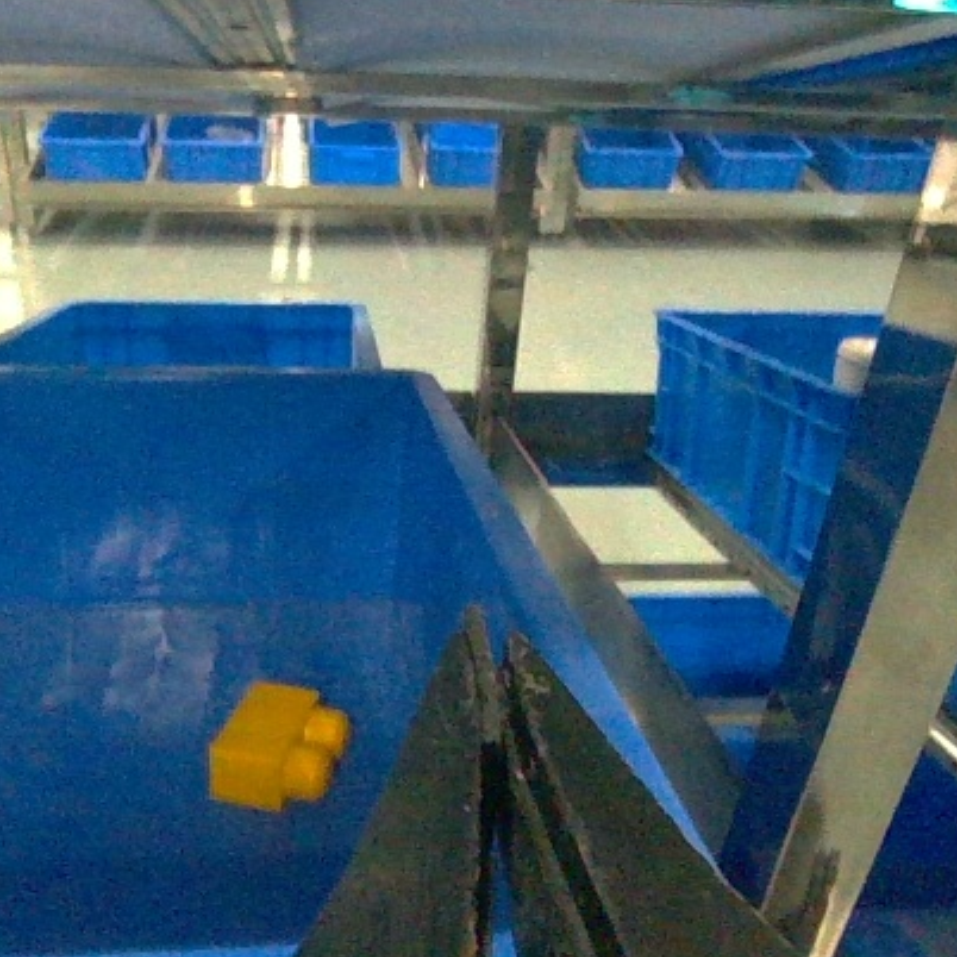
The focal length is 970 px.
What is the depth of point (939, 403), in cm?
26.6
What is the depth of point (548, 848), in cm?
8.1
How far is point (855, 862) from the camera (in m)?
0.355
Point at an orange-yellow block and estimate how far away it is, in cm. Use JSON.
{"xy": [274, 753], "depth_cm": 47.5}
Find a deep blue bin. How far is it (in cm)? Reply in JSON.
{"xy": [291, 336], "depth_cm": 107.8}
